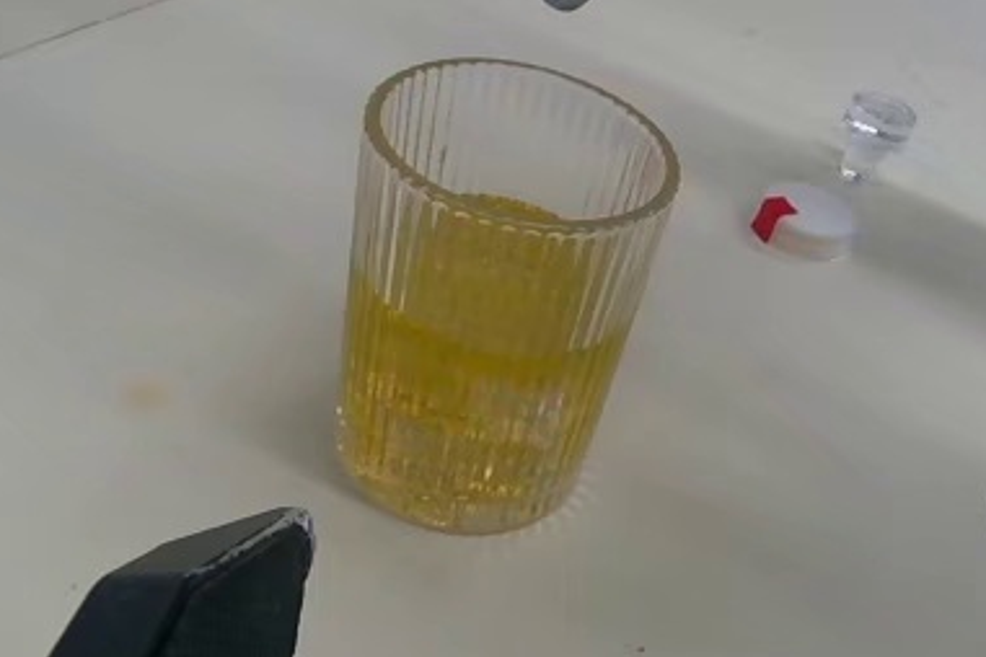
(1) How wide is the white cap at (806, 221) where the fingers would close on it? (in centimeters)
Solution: 3.7 centimeters
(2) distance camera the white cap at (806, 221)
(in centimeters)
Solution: 38.0 centimeters
